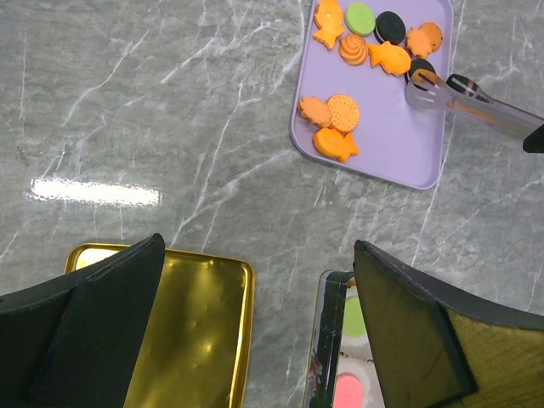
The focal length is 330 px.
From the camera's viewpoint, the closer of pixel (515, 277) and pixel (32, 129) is pixel (32, 129).
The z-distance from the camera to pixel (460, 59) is 0.503 meters.
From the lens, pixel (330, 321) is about 0.344 meters away.
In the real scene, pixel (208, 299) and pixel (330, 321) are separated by 0.127 meters, point to point.
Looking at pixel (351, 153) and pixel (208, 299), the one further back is pixel (351, 153).
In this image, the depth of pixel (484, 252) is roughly 0.477 meters.
